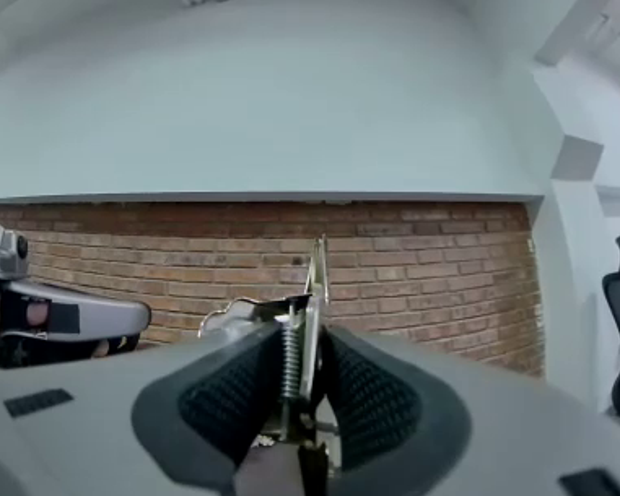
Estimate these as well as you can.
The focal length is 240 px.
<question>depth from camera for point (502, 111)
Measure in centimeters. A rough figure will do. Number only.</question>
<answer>96</answer>
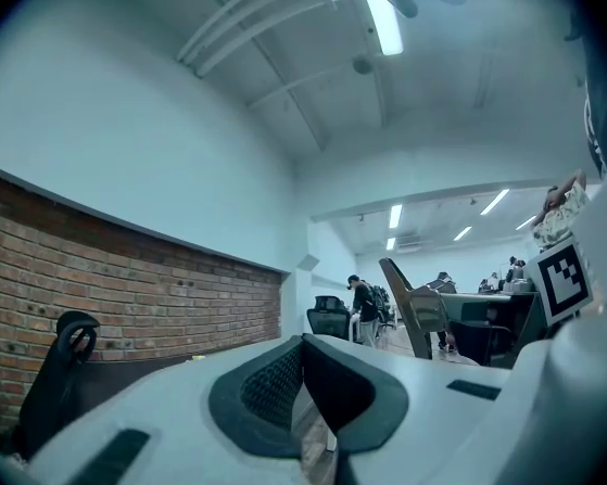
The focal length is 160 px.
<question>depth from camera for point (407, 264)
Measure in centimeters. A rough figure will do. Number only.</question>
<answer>548</answer>
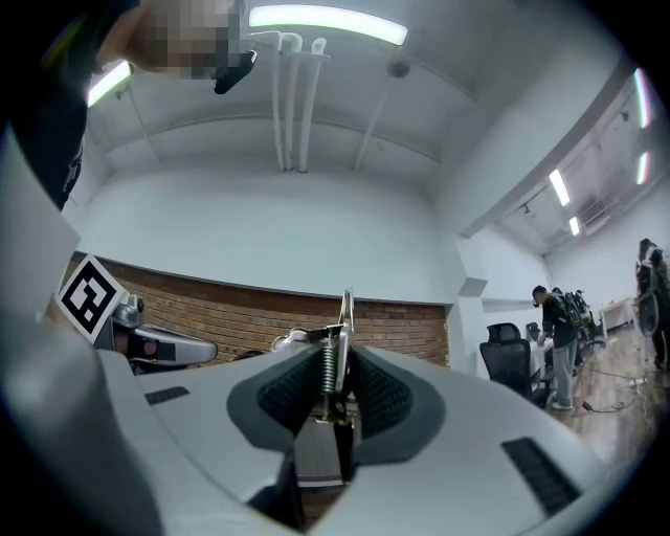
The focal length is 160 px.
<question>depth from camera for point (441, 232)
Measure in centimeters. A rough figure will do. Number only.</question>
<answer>162</answer>
